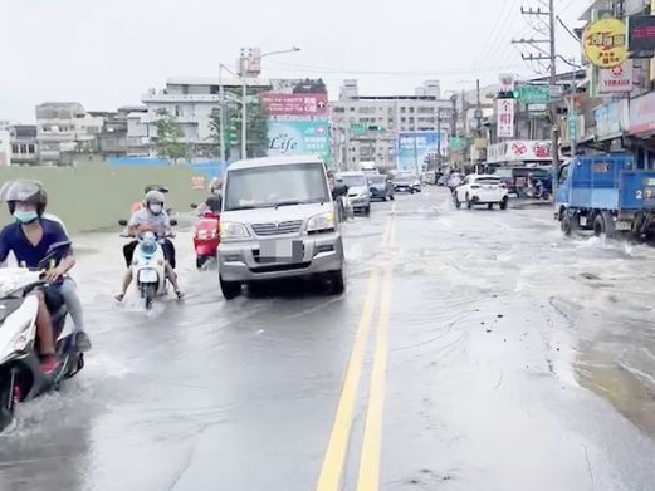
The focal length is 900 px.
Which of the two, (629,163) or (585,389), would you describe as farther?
(629,163)

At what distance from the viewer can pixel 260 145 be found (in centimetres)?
7373

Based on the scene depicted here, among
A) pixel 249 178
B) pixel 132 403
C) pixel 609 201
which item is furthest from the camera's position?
pixel 609 201

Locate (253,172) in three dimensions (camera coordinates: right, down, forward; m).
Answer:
(-1.11, -1.09, 13.39)

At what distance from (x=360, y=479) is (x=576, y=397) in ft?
8.26

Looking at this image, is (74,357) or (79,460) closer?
(79,460)

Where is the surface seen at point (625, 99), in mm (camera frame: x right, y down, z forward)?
(12266, -6004, 36844)

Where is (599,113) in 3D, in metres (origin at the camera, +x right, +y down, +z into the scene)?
(12.84, -6.24, 42.34)

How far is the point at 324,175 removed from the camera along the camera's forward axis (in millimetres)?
13227

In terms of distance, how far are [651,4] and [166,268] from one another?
85.7 ft

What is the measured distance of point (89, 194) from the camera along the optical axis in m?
29.4

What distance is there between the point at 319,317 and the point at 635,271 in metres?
6.91

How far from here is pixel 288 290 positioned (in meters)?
13.5

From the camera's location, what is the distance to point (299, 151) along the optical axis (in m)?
74.9

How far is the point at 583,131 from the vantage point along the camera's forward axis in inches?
1951

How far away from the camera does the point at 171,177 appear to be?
40055 millimetres

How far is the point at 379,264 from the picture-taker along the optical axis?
17.1m

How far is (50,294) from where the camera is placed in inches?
287

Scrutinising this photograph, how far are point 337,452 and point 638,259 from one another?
13.4 m

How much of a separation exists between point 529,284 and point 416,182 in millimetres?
60952

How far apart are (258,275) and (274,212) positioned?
921mm

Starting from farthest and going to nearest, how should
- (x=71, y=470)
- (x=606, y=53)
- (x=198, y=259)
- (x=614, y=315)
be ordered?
(x=606, y=53) > (x=198, y=259) > (x=614, y=315) > (x=71, y=470)

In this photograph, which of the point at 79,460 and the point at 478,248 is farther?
the point at 478,248
